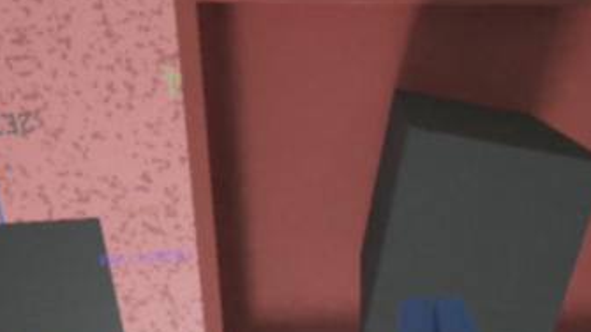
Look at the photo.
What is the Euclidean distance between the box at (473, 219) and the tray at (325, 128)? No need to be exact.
8 centimetres
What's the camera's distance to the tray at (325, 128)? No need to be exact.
20 centimetres
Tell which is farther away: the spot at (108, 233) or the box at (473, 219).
The spot at (108, 233)
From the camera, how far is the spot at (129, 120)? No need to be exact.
21 centimetres
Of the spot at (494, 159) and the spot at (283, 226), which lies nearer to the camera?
The spot at (494, 159)
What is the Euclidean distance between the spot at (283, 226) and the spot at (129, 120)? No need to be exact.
7 centimetres
